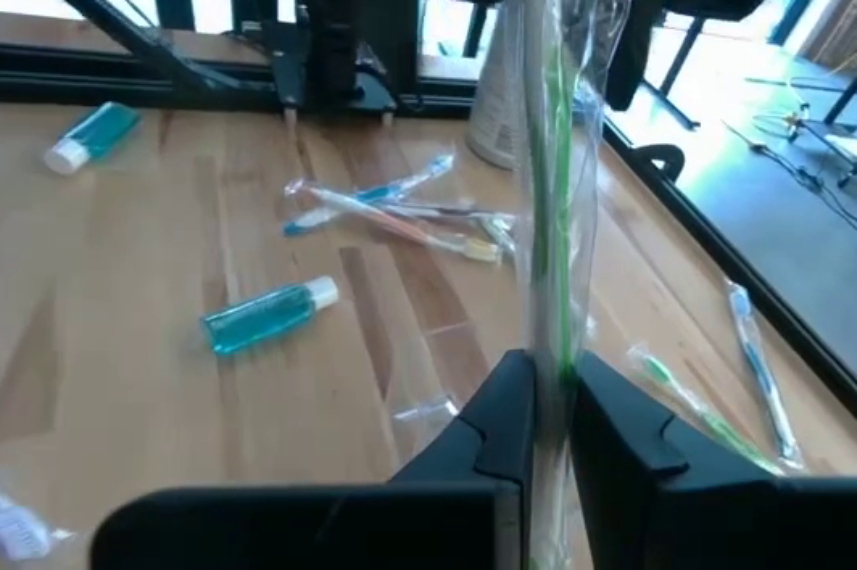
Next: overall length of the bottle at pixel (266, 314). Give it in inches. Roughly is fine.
I make the bottle at pixel (266, 314) about 4 in.

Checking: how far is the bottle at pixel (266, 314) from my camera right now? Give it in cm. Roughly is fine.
That's 37 cm.

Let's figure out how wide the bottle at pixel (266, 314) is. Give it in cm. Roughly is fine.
Looks like 3 cm.

